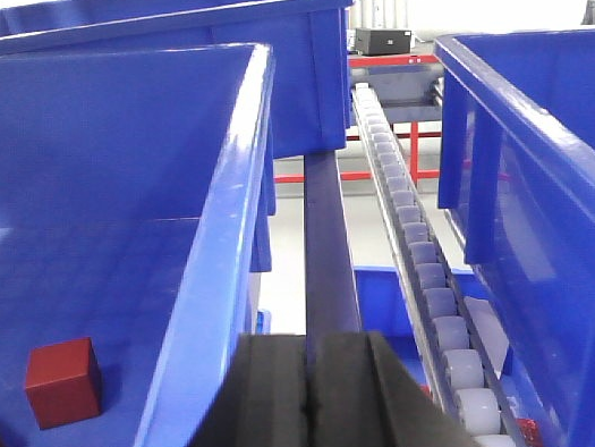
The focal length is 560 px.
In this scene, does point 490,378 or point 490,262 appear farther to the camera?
point 490,262

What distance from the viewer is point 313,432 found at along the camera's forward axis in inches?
3.15

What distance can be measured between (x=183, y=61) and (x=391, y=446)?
1.567 ft

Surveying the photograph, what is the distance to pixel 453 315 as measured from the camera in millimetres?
452

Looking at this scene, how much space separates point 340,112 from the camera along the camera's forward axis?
651 mm

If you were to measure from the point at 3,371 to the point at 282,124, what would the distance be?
0.386m

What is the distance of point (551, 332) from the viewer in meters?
0.327

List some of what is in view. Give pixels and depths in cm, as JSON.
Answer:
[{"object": "blue crate", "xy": [235, 226], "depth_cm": 20.7}]

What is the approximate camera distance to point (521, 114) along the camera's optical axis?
0.309 meters

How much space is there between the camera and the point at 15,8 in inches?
33.19

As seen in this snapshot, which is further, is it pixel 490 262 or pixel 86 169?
pixel 86 169

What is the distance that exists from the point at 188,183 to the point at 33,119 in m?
0.152

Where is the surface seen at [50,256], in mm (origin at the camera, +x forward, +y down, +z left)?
(523, 31, 227)

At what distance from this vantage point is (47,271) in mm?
502

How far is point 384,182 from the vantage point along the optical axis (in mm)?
672

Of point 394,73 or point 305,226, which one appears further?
point 394,73

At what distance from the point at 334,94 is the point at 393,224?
16.5 cm

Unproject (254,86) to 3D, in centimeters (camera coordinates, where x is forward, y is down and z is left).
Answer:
(38.2, -9.4, 2.9)
